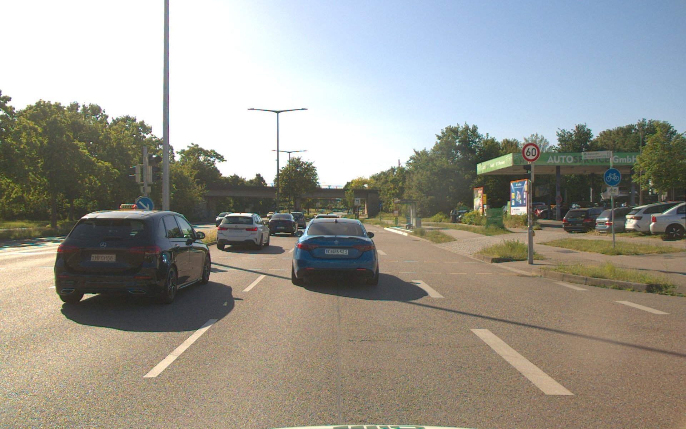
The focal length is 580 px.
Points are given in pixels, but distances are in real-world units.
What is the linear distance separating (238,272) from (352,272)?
4.86 meters

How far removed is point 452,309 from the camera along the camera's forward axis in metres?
9.52

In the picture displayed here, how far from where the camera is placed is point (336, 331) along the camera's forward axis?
24.8ft

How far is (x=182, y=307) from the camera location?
30.8 ft

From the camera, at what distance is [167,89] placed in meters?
20.9

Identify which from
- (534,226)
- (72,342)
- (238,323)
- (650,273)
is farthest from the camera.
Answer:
(534,226)

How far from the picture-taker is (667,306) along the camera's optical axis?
10.1 m

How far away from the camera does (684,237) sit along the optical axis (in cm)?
2414

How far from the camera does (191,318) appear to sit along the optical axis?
8562 mm

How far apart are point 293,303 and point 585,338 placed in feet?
15.5

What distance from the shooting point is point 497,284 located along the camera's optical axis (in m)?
13.2

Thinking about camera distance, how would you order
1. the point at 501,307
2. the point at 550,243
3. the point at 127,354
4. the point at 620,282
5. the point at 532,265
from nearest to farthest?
1. the point at 127,354
2. the point at 501,307
3. the point at 620,282
4. the point at 532,265
5. the point at 550,243

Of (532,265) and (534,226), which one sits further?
(534,226)

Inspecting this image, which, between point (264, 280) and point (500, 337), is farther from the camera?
point (264, 280)

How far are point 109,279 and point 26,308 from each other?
1980mm

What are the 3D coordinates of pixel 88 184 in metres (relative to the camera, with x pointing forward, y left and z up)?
(59.72, 26.96, 2.65)

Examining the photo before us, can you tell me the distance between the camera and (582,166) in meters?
54.7

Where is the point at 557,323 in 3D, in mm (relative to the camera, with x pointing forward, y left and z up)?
(8430, -3047, -1561)

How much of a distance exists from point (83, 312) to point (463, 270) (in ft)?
34.7

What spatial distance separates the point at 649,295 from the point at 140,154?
74.8 metres

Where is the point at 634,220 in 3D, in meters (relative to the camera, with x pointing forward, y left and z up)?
(27.86, -13.79, -0.42)

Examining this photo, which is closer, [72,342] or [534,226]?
[72,342]

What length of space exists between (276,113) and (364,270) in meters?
52.3
